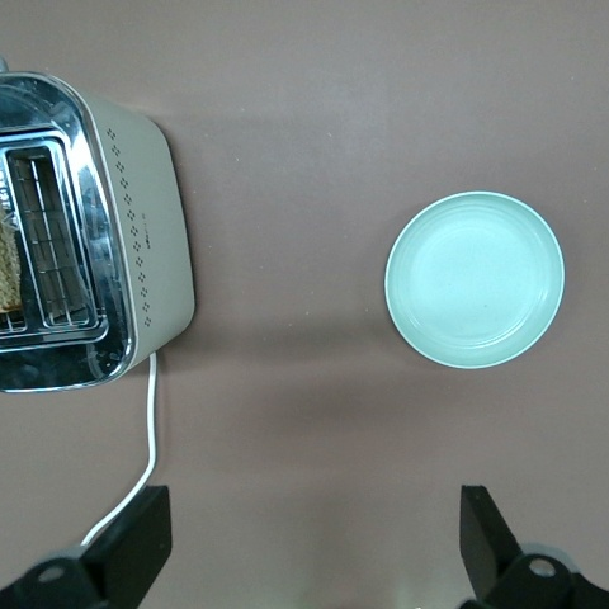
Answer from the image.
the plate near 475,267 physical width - 20 cm
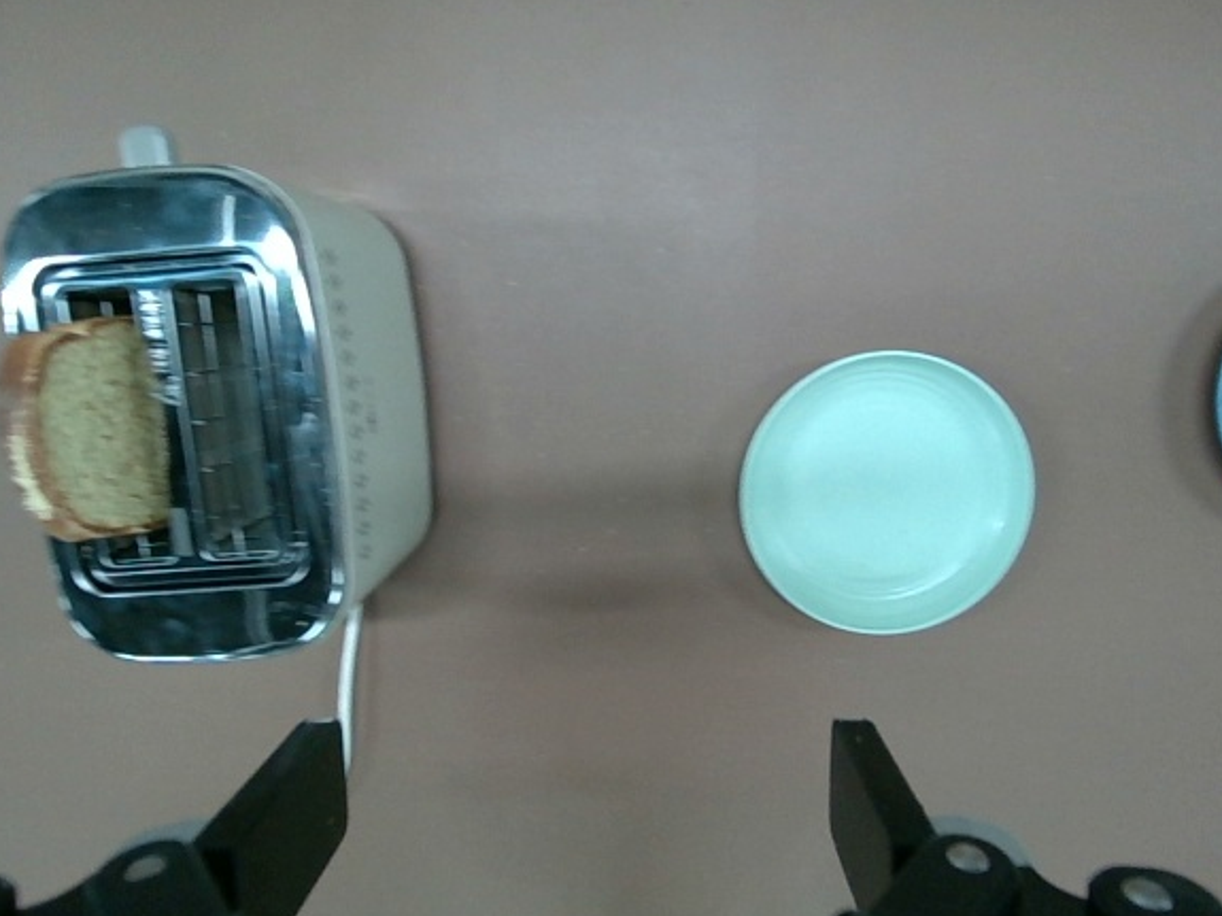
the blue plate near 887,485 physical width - 20 cm
